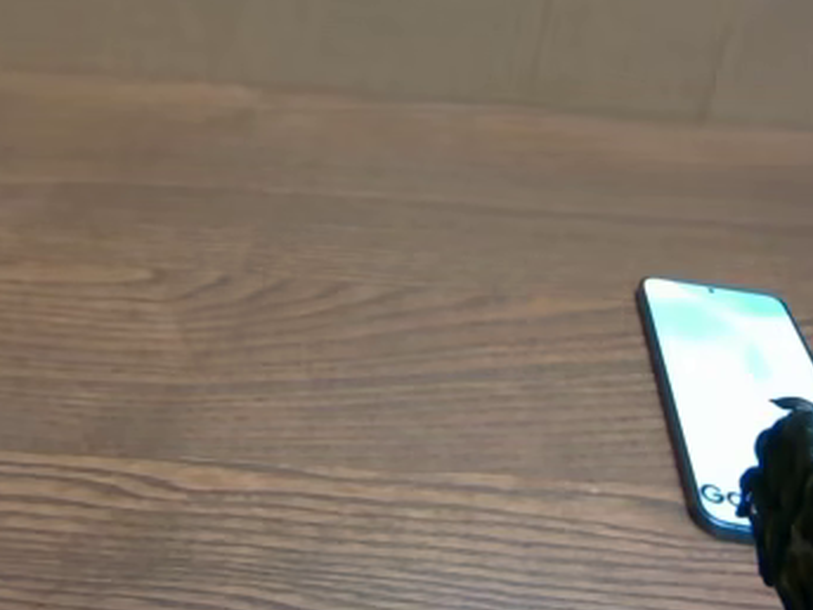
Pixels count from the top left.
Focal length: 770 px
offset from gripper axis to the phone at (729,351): 0.187 m to the right; 0.156 m down.
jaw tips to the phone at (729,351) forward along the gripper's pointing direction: 0.226 m.
